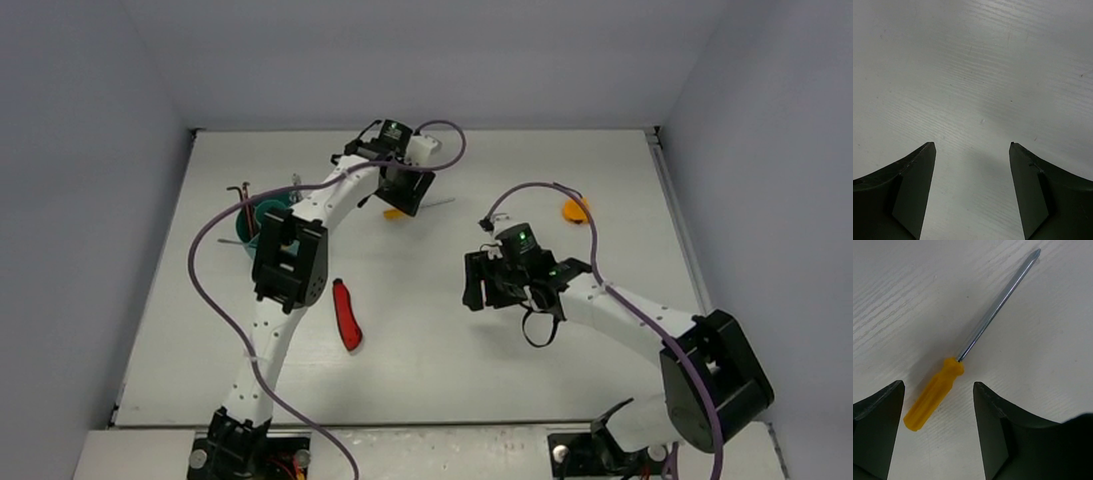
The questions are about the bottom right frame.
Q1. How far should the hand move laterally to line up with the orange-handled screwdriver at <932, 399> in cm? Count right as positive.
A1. -0.5

